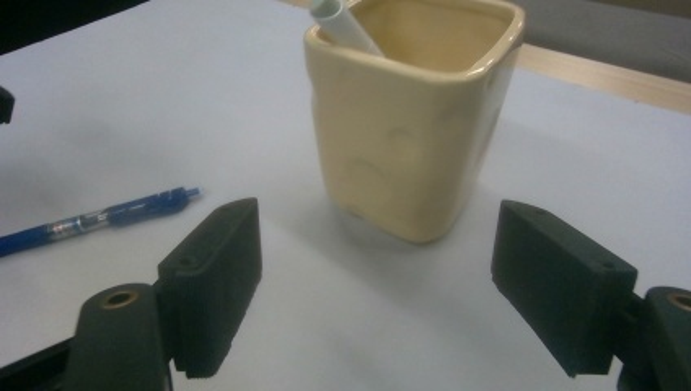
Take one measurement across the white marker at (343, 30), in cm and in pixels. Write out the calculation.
Physical size ≈ 1.2 cm
Edges: (332, 39), (357, 21)
Apparent size = √((357 - 332)² + (39 - 21)²) = 31 px
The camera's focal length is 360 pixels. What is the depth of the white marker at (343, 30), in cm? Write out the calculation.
Depth = focal length · physical size / apparent size = 360 · 1.2 / 31 = 13.9 cm
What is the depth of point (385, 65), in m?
0.134
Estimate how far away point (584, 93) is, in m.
0.307
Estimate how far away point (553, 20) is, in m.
2.047
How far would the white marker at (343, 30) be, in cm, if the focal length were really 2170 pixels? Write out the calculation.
Depth = focal length · physical size / apparent size = 2170 · 1.2 / 31 = 84.0 cm
